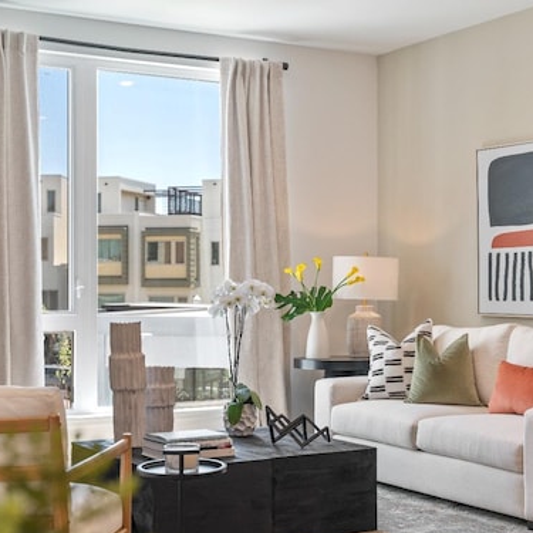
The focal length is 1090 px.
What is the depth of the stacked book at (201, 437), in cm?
440.2
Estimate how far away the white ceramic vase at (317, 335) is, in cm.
669.1
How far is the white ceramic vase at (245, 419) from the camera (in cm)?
497.7
